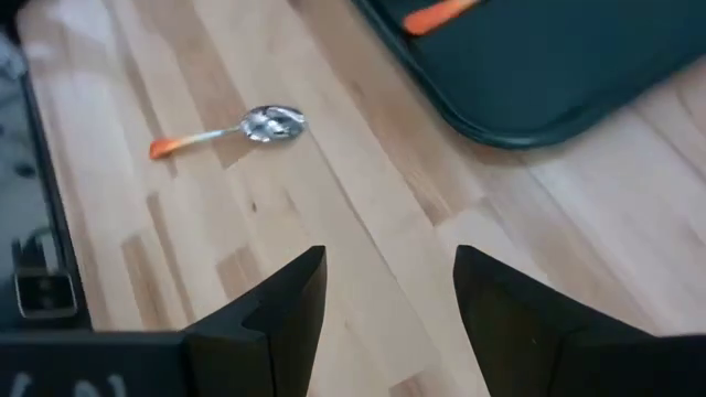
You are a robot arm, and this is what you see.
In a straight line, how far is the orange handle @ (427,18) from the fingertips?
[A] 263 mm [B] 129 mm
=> A
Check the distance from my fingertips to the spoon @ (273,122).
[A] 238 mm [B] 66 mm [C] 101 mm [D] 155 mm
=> A
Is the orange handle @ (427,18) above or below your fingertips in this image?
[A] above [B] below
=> A
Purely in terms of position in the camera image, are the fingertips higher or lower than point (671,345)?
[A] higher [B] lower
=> A
